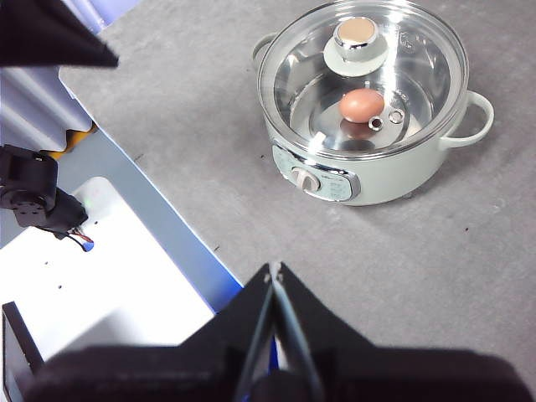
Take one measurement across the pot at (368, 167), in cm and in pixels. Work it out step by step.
Physical span ≈ 23.8 cm
Opposite edges: (272, 144), (465, 51)
Apparent span = √((465 − 272)² + (144 − 51)²) = 214 px
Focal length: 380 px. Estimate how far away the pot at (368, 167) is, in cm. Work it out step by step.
Distance from the camera = focal length × physical span ÷ apparent span = 380 × 23.8 ÷ 214 = 42.3 cm
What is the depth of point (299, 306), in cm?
9.6
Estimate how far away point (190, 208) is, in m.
0.56
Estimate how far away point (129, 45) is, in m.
0.74
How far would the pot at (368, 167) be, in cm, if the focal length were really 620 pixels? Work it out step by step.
Distance from the camera = focal length × physical span ÷ apparent span = 620 × 23.8 ÷ 214 = 69.0 cm
